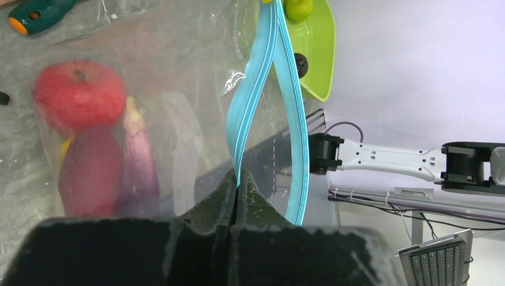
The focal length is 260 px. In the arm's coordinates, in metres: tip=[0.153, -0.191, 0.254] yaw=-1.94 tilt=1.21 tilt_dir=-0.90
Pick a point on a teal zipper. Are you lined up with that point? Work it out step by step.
Teal zipper: pixel (252, 96)
Spot straight below the gripper: (81, 165)
Gap right in the picture ≈ -0.014 m (measured parallel to the ground, though from here the point appears right of the landing spot)
Gap up in the picture ≈ 0.041 m
Picture right, in the arm's axes = (cos(yaw), sin(yaw)) = (cos(-1.94), sin(-1.94)) = (-0.361, -0.933)
Picture up, in the arm's axes = (-sin(yaw), cos(yaw)) = (0.933, -0.361)
Move = gap right * picture right + gap up * picture up = -0.014 * (-0.361, -0.933) + 0.041 * (0.933, -0.361) = (0.043, -0.002) m
New position = tip + move = (0.153, -0.191) + (0.043, -0.002) = (0.196, -0.193) m
Length of the move = sqrt(0.043^2 + (-0.002)^2) = 0.043 m
Lined up (within 0.02 m)? 0.043 >= 0.02, so no
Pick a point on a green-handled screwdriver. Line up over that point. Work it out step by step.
Green-handled screwdriver: pixel (36, 12)
Spot straight below the gripper: (81, 165)
Gap right in the picture ≈ -0.050 m
Gap up in the picture ≈ 0.149 m
Picture right, in the arm's axes = (cos(yaw), sin(yaw)) = (cos(-1.94), sin(-1.94)) = (-0.361, -0.933)
Picture up, in the arm's axes = (-sin(yaw), cos(yaw)) = (0.933, -0.361)
Move = gap right * picture right + gap up * picture up = -0.050 * (-0.361, -0.933) + 0.149 * (0.933, -0.361) = (0.157, -0.007) m
New position = tip + move = (0.153, -0.191) + (0.157, -0.007) = (0.310, -0.198) m
Length of the move = sqrt(0.157^2 + (-0.007)^2) = 0.157 m
Already lined up (within 0.02 m)? 0.157 >= 0.02, so no
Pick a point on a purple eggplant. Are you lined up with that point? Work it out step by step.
Purple eggplant: pixel (140, 167)
Spot straight below the gripper: (81, 165)
Gap right in the picture ≈ 0.067 m
Gap up in the picture ≈ -0.003 m
Picture right, in the arm's axes = (cos(yaw), sin(yaw)) = (cos(-1.94), sin(-1.94)) = (-0.361, -0.933)
Picture up, in the arm's axes = (-sin(yaw), cos(yaw)) = (0.933, -0.361)
Move = gap right * picture right + gap up * picture up = 0.067 * (-0.361, -0.933) + (-0.003) * (0.933, -0.361) = (-0.027, -0.061) m
New position = tip + move = (0.153, -0.191) + (-0.027, -0.061) = (0.126, -0.252) m
Length of the move = sqrt((-0.027)^2 + (-0.061)^2) = 0.067 m
Lined up (within 0.02 m)? 0.067 >= 0.02, so no
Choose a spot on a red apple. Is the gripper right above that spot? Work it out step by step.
Red apple: pixel (77, 95)
Spot straight below the gripper: (81, 165)
Gap right in the picture ≈ -0.010 m
Gap up in the picture ≈ 0.076 m
Picture right, in the arm's axes = (cos(yaw), sin(yaw)) = (cos(-1.94), sin(-1.94)) = (-0.361, -0.933)
Picture up, in the arm's axes = (-sin(yaw), cos(yaw)) = (0.933, -0.361)
Move = gap right * picture right + gap up * picture up = -0.010 * (-0.361, -0.933) + 0.076 * (0.933, -0.361) = (0.075, -0.018) m
New position = tip + move = (0.153, -0.191) + (0.075, -0.018) = (0.228, -0.209) m
Length of the move = sqrt(0.075^2 + (-0.018)^2) = 0.077 m
Lined up (within 0.02 m)? 0.077 >= 0.02, so no
